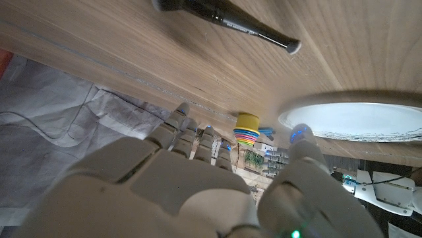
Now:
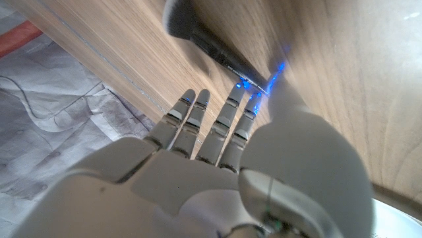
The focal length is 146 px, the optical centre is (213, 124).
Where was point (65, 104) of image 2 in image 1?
[71, 117]
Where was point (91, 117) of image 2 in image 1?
[99, 121]
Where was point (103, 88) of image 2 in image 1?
[98, 89]
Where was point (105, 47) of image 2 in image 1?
[88, 47]
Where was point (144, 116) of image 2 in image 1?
[146, 103]
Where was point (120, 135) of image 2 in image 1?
[132, 129]
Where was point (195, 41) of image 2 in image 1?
[188, 9]
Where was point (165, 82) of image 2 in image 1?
[161, 61]
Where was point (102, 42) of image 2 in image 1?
[83, 42]
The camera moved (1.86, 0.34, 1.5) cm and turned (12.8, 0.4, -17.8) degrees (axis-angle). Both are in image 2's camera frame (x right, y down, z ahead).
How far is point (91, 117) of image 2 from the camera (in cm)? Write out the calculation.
In image 1: (99, 121)
Lens distortion: small
With the camera's turn undone = (99, 121) rotated by (-12.8, -0.4, 17.8) degrees = (99, 118)
Disparity in x = 99 − 91 = 8 px, too small to triangulate
Depth by eye ≈ 52.9 cm
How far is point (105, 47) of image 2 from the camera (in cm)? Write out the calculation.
In image 1: (88, 47)
Lens distortion: small, but non-square pixels can throw off triangulation
Depth by eye ≈ 29.3 cm
